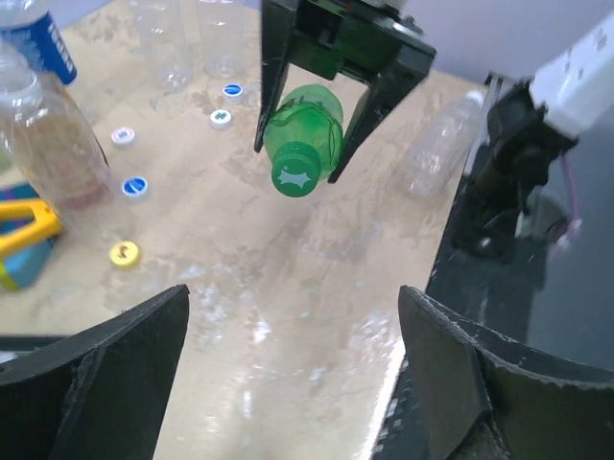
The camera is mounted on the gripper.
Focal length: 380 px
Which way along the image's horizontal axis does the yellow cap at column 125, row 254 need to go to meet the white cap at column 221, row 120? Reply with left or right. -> right
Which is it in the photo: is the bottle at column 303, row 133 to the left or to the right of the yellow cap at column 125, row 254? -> right
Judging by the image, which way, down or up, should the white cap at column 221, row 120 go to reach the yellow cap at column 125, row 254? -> down
